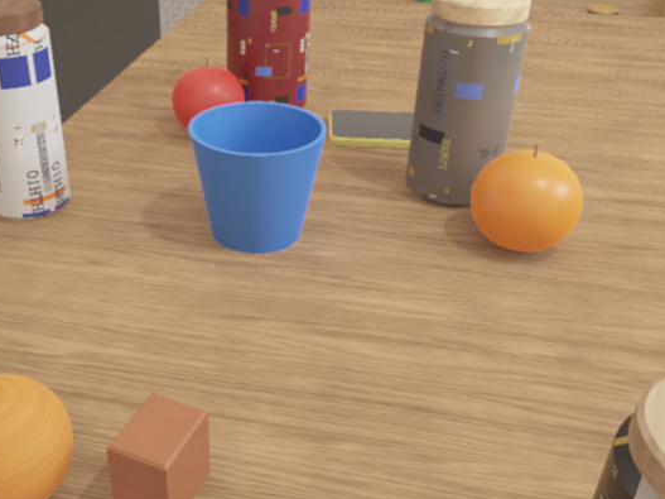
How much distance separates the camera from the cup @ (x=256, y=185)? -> 47 centimetres.
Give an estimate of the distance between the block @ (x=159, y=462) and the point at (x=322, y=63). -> 64 centimetres.
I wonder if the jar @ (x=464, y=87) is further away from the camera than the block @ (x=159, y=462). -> Yep.
